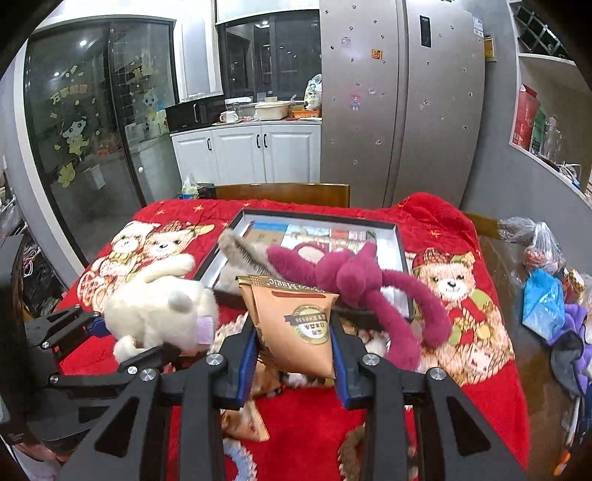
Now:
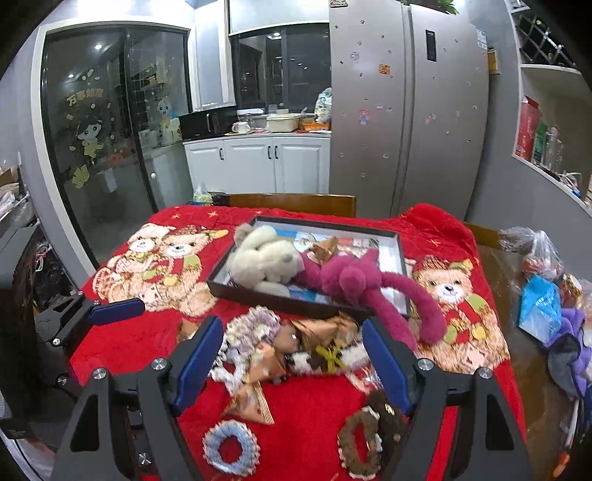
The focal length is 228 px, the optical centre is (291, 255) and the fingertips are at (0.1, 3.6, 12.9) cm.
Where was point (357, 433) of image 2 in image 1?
[358, 448]
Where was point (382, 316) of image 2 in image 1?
[384, 319]
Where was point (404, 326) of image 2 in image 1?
[407, 328]
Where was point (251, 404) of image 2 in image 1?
[244, 422]
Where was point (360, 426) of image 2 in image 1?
[361, 441]
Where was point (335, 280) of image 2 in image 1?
[331, 280]
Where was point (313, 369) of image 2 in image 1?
[310, 380]
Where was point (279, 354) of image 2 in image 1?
[271, 366]
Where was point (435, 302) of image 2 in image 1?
[438, 300]
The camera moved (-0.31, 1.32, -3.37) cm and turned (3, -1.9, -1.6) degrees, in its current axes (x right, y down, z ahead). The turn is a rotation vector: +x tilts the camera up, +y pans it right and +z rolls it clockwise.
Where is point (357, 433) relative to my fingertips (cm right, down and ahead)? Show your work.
In image 1: (358, 448)
Lens distortion: too large to triangulate
Depth by eye ≈ 18.5 cm
Right of the camera ≈ 7.2 cm
Down from the camera ≈ 19.5 cm
Offset = (right, down, depth) - fingertips = (7.2, 19.5, 18.5) - (0.1, 3.6, 12.9) = (7.1, 15.9, 5.6) cm
Between the fingers? no
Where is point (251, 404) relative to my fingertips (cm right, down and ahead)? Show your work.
In image 1: (244, 422)
Lens distortion: too large to triangulate
Depth by eye ≈ 20.5 cm
Right of the camera ≈ -4.3 cm
Down from the camera ≈ 16.1 cm
Offset = (right, down, depth) - fingertips = (-4.3, 16.1, 20.5) - (0.1, 3.6, 12.9) = (-4.4, 12.5, 7.6) cm
Between the fingers? no
